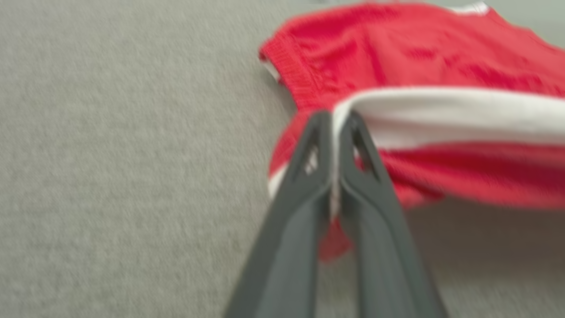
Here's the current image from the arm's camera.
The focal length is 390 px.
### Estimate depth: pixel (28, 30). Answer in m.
0.269 metres

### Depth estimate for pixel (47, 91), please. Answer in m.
0.225 metres

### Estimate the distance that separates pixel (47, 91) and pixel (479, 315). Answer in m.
0.246 metres

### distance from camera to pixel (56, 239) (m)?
0.169 metres

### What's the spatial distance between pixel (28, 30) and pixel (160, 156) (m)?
0.158 metres

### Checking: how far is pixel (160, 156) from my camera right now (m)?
0.201 metres

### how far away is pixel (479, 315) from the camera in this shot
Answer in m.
0.163 metres

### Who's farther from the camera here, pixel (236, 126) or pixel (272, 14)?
pixel (272, 14)

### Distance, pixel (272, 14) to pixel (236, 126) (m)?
0.156 metres

